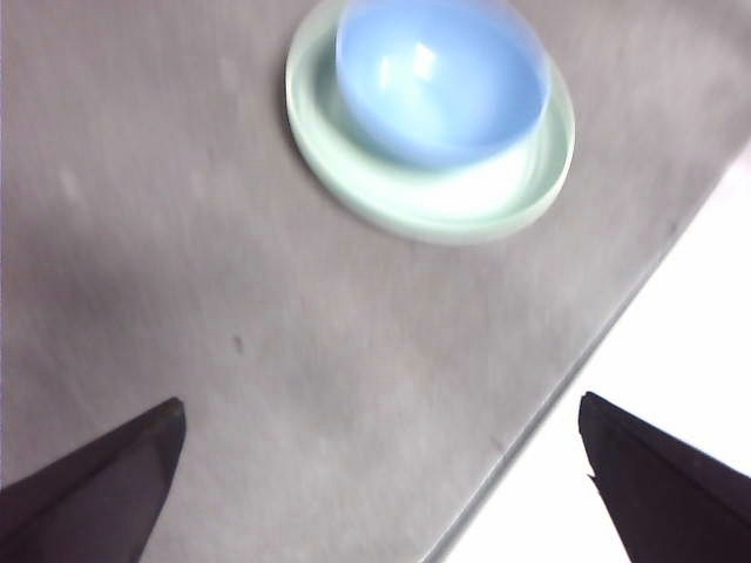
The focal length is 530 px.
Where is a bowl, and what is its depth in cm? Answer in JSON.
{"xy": [445, 73], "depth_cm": 38.0}
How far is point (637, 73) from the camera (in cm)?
44.7
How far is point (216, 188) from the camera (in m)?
0.321
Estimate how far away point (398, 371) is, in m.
0.311
